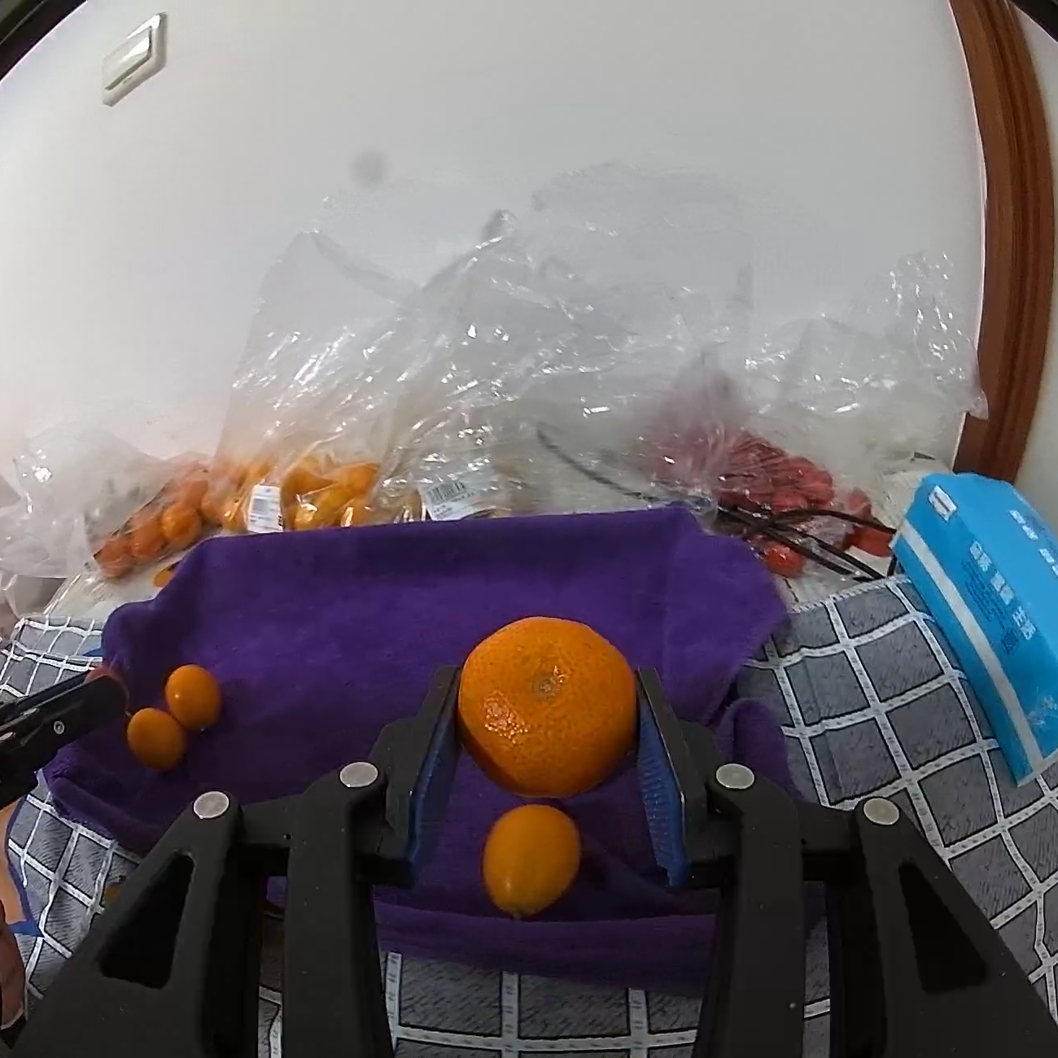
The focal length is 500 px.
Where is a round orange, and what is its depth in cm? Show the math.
Pixel: (548, 692)
Edges: (458, 707), (636, 707)
Apparent size = 636 - 458 = 178 px
Physical size ≈ 3.7 cm
Depth = focal length * physical size / apparent size = 500 * 3.7 / 178 = 10.4 cm
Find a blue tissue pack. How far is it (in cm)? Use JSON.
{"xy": [964, 519], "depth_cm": 17.8}
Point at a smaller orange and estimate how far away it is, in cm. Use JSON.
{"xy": [191, 688], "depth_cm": 20.2}
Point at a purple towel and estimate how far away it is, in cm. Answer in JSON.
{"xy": [322, 637], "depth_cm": 26.0}
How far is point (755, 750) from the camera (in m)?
0.152
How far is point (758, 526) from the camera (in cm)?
26.9
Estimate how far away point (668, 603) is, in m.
0.238
